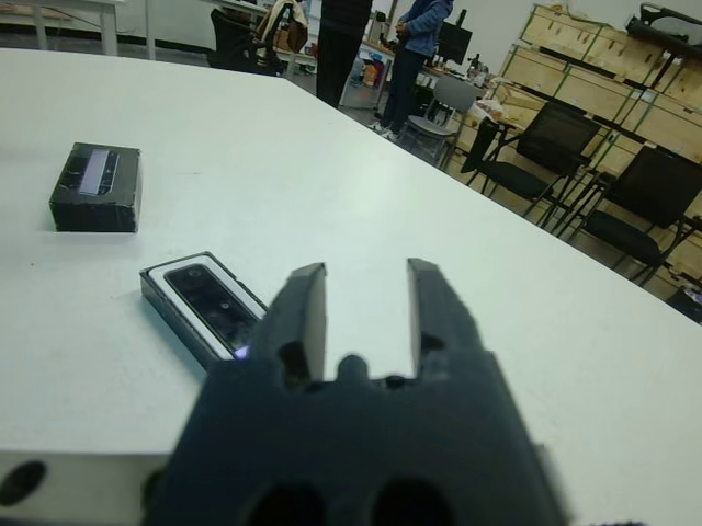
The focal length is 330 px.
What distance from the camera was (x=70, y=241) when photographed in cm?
24.2

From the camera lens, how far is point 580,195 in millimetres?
2219

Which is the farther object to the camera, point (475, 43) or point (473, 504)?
point (475, 43)

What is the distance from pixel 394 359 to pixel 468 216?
35.4 cm

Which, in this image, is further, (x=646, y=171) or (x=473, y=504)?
(x=646, y=171)

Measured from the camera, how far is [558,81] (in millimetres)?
2556

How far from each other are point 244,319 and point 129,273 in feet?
0.335

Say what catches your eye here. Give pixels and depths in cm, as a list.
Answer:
- standing person (422, 43): 247.9 cm

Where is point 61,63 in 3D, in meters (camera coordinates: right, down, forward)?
(-0.491, -0.358, 0.509)

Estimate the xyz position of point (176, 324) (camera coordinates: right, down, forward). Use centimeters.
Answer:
(-11.7, 2.8, 20.5)

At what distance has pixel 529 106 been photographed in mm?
2681

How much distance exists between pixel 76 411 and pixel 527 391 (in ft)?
0.987

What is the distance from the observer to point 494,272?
0.408 m

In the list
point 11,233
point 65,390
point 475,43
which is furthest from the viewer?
point 475,43

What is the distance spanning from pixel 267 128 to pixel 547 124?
2515 millimetres

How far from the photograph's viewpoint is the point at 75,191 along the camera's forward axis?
0.249 m

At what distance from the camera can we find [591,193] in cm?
221.3

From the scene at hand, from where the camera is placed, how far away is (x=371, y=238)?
380mm
